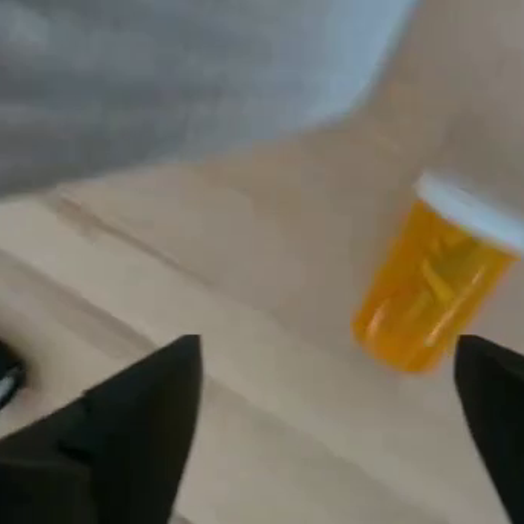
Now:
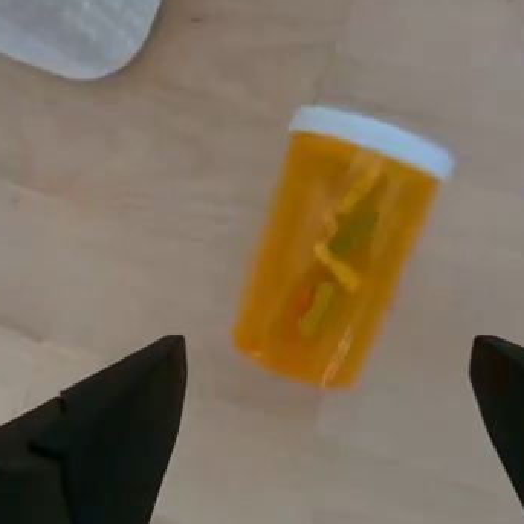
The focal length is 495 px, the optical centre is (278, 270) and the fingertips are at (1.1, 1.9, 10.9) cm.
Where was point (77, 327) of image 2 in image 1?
[241, 286]
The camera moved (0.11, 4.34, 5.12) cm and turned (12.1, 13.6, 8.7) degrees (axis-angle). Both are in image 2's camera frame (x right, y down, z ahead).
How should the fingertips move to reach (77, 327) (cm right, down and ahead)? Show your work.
Match in image 1: (241, 286)
Lens distortion: small
Without the rotation = (241, 286) rotated by (-12.1, -13.6, -8.7) degrees = (127, 412)
Parallax in y = 412 - 327 = 85 px
Pixels from centre = 412 - 270 = 142 px
Depth = (focal length · move down - pixels from centre · move ahead) / parallax = (495 · 4.34 - 142 · 5.12) / 85 = (2148.3 - 727.04) / 85 = 1421.26 / 85 = 16.7 cm
Right of the camera = (x - centre x) · depth / focal length = (77 - 278) · 16.7 / 495 = -6.8 cm
Down from the camera = (y - centre y) · depth / focal length = (327 - 270) · 16.7 / 495 = 1.9 cm
From the fingertips = (right, down, depth) - fingertips = (-6.8, 1.9, 16.7) - (1.1, 1.9, 10.9) = (-7.9, 0.0, 5.8) cm
If I closed now, would that point be between the fingertips? no
